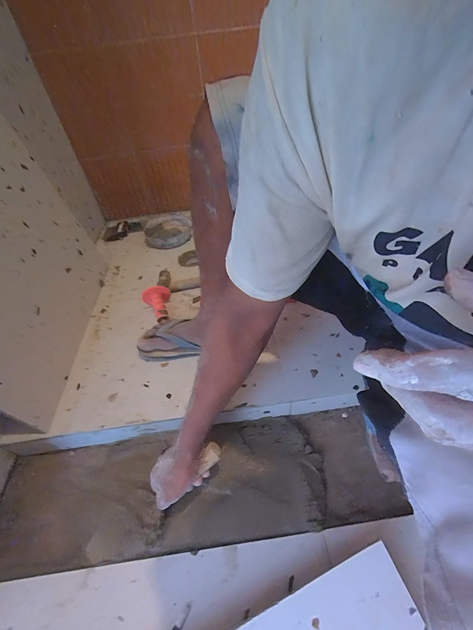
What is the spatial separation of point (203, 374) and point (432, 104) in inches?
13.57

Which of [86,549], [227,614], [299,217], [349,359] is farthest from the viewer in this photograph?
[349,359]

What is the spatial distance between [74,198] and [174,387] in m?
0.960

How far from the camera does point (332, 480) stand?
20.34 inches

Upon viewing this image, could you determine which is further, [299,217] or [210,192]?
[210,192]

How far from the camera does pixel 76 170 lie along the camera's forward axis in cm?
108.4

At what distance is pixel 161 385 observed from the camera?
2.000 ft

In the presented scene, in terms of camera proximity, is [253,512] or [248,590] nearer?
[248,590]

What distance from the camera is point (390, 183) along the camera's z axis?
164 mm

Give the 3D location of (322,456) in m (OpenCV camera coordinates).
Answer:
(0.176, 0.289, 0.547)

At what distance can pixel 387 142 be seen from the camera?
15.0cm

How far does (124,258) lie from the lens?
41.14 inches

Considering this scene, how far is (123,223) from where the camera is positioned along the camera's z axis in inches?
47.11

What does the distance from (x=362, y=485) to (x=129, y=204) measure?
1.397 m

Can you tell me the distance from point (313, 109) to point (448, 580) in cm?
28.6

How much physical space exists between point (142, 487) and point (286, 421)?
12.61 inches

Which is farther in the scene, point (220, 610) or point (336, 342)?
point (336, 342)

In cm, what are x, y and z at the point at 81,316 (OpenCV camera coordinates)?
(-44.7, 0.6, 77.2)

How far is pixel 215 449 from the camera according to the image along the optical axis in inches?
18.34

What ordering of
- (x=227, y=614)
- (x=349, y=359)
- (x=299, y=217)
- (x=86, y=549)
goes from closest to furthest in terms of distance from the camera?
1. (x=299, y=217)
2. (x=227, y=614)
3. (x=86, y=549)
4. (x=349, y=359)

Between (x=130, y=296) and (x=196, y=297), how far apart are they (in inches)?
8.99

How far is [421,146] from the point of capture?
0.146 metres

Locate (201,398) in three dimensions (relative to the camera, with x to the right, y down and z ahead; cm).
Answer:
(-5.2, 12.4, 39.8)
